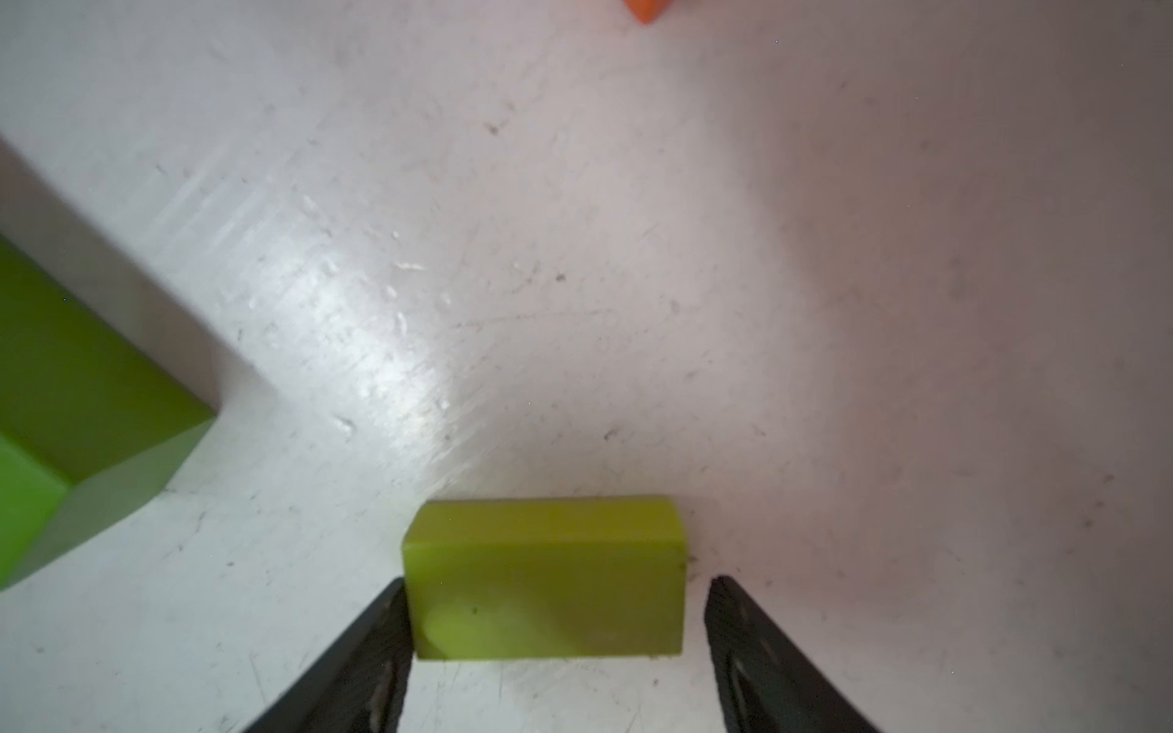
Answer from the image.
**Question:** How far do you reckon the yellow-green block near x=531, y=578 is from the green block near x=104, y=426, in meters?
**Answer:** 0.084 meters

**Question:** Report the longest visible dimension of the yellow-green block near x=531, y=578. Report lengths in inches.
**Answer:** 2.3 inches

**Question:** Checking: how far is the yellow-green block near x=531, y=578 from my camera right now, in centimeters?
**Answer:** 8.5 centimeters

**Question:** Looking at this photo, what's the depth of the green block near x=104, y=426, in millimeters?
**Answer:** 75 millimeters

